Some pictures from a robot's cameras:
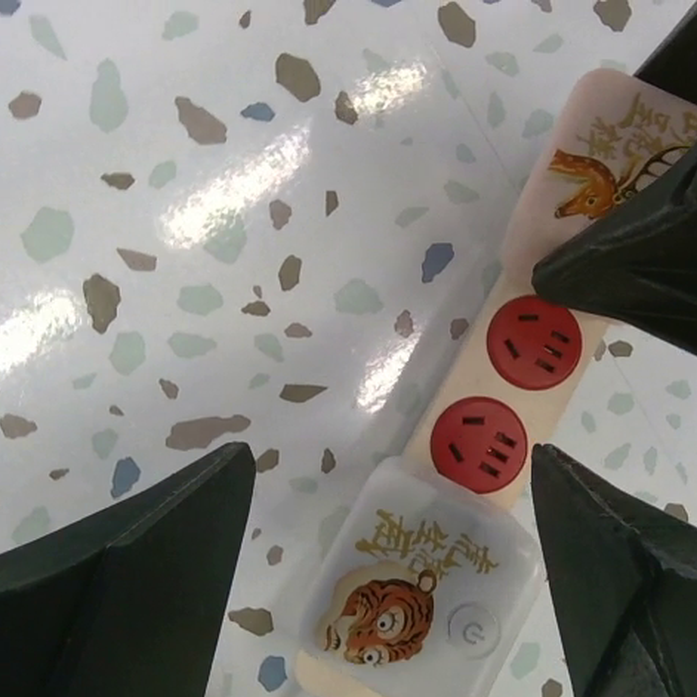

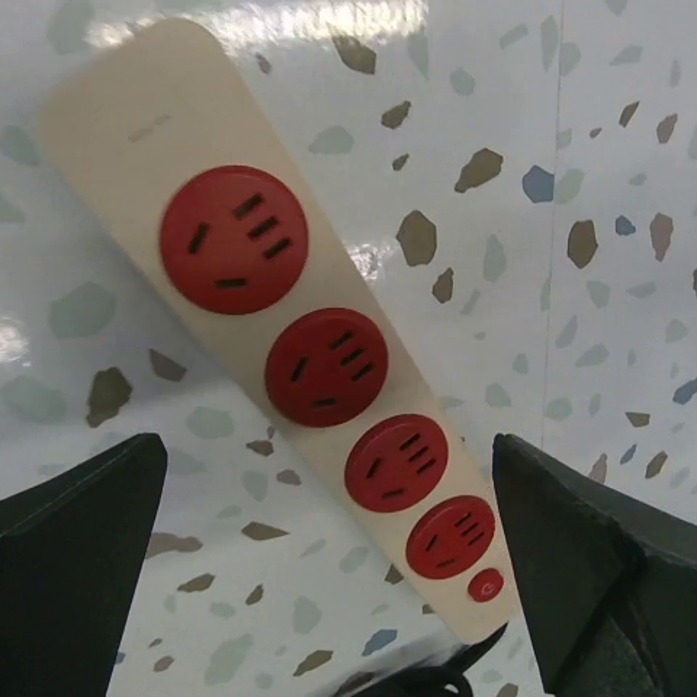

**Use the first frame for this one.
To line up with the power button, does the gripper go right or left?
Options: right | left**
right

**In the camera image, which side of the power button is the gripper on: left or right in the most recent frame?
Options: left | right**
left

